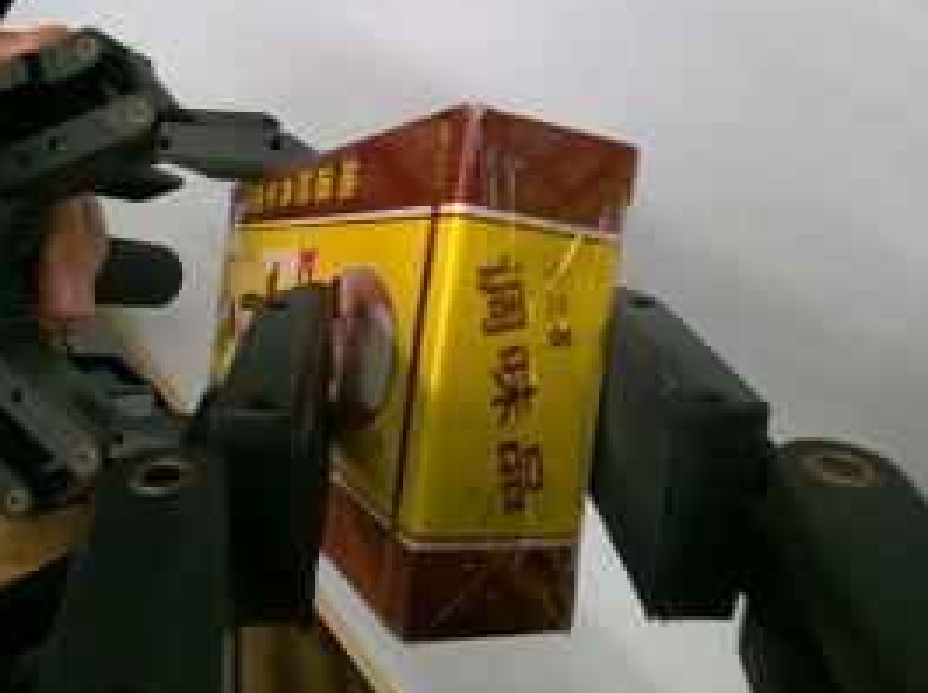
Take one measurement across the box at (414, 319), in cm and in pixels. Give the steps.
Physical size ≈ 6.4 cm
Edges: (373, 606), (445, 114)
Size in pixels = sqrt((445 - 373)^2 + (606 - 114)^2) = 497 px
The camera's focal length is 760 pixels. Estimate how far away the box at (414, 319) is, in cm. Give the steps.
Distance from the camera = focal length * physical size / size in pixels = 760 * 6.4 / 497 = 9.8 cm
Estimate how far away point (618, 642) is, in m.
0.246
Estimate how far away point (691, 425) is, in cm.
6.8
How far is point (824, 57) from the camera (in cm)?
25.8
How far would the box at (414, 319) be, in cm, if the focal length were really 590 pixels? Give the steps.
Distance from the camera = focal length * physical size / size in pixels = 590 * 6.4 / 497 = 7.6 cm
